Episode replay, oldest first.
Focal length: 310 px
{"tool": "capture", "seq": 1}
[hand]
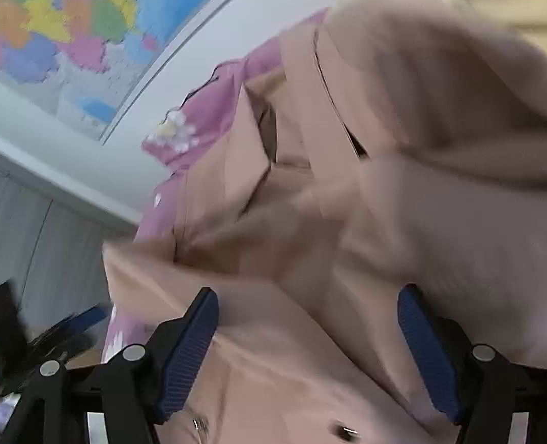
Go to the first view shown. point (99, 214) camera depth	50.4 inches
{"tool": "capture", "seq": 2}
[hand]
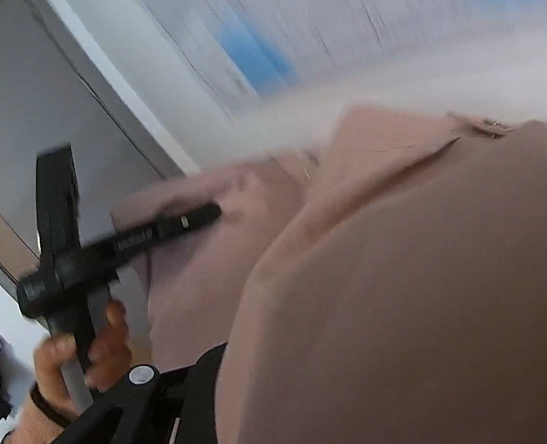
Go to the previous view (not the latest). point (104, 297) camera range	50.7 inches
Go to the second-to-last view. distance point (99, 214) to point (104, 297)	15.0 inches
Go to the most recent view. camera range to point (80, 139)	37.3 inches
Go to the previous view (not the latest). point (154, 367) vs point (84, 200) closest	point (154, 367)
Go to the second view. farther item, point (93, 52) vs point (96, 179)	point (96, 179)
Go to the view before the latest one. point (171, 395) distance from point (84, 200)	56.6 inches
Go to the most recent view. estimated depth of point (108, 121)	38.7 inches
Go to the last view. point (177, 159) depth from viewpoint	43.0 inches
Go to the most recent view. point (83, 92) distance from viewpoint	35.9 inches
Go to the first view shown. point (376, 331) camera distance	4.2 inches
